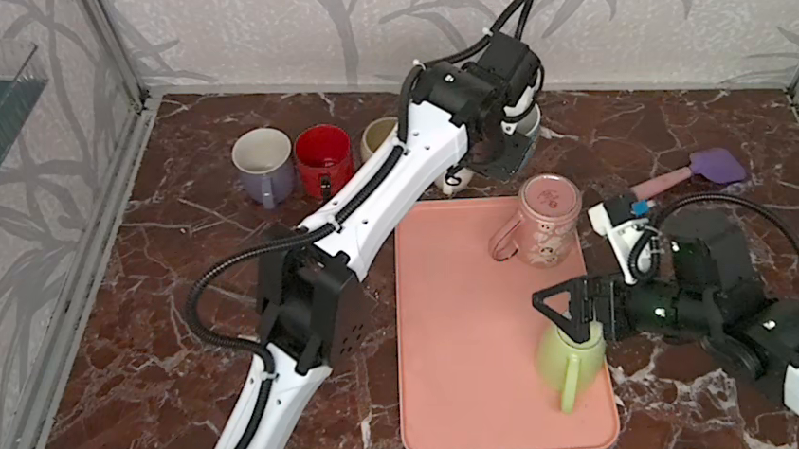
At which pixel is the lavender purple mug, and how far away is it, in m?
(263, 155), 1.061 m
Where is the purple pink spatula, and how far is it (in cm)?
(718, 165), 114.0 cm
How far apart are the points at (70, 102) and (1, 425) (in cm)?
47.0
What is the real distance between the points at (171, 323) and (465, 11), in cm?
66.0
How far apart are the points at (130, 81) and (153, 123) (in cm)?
9.8
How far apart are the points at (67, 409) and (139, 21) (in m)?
0.611
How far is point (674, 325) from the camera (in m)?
0.688
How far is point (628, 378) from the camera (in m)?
0.911
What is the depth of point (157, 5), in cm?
114.1
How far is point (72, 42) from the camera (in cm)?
109.1
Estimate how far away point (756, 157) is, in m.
1.150
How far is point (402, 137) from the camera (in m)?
0.656
